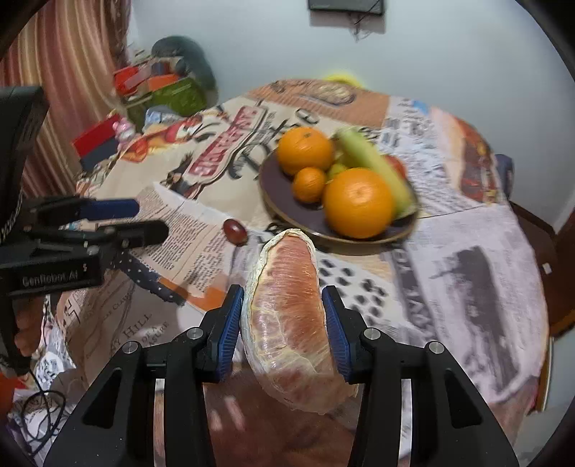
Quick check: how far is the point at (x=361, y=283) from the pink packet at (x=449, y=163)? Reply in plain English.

I'd need a view that shows the pink packet, and this one doesn't.

i need the depth for the table at (x=467, y=286)
Reply in plain English.

164 millimetres, roughly.

What's the range from the camera to the point at (x=445, y=209)? Reply in plain English.

Its depth is about 225 millimetres.

Give a pixel on the peeled pomelo segment, and its distance along the optical axis in mm.

(x=288, y=316), 104 millimetres

Point to the fruit plate.

(x=288, y=219)

